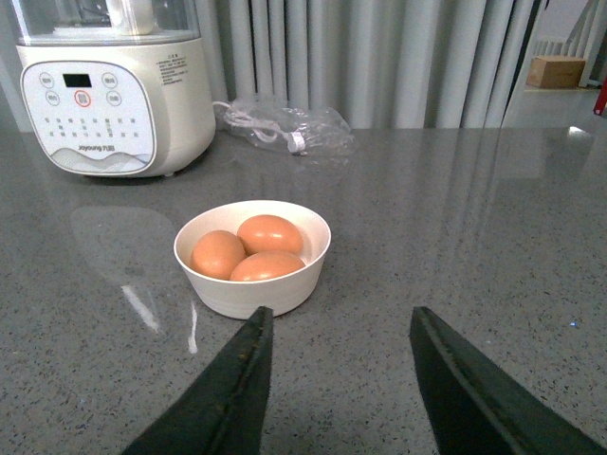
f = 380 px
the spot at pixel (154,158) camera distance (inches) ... 18.2
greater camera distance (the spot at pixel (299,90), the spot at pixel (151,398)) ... spot at pixel (299,90)
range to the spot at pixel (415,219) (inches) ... 16.2
